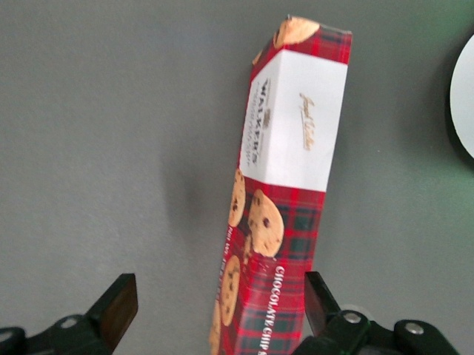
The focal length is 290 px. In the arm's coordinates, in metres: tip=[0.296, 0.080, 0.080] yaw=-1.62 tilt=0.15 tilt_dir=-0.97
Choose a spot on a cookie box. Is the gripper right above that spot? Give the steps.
Cookie box: pixel (300, 69)
Spot straight below the gripper: (213, 236)
Error right in the image ≈ 0.044 m
Error up in the image ≈ 0.110 m
Image right, in the arm's axes = (cos(yaw), sin(yaw)) = (cos(-1.62), sin(-1.62)) = (-0.049, -0.999)
Image up, in the arm's axes = (-sin(yaw), cos(yaw)) = (0.999, -0.049)
Move = error right × image right + error up × image up = 0.044 × (-0.049, -0.999) + 0.110 × (0.999, -0.049) = (0.108, -0.049) m
New position = tip + move = (0.296, 0.080) + (0.108, -0.049) = (0.404, 0.031) m
Distance to move = √(0.108² + (-0.049)²) = 0.119 m
Lined up (within 0.02 m)? 0.119 ≥ 0.02, so no
